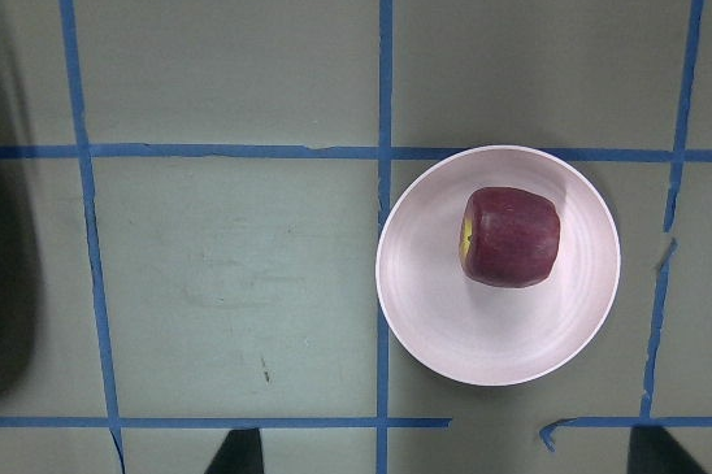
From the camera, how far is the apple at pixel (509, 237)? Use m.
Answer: 0.430 metres
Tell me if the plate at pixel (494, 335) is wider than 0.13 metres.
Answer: Yes
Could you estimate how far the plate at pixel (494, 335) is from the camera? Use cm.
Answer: 52.7 centimetres
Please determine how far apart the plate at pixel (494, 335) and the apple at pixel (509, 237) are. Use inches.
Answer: 4.9 inches
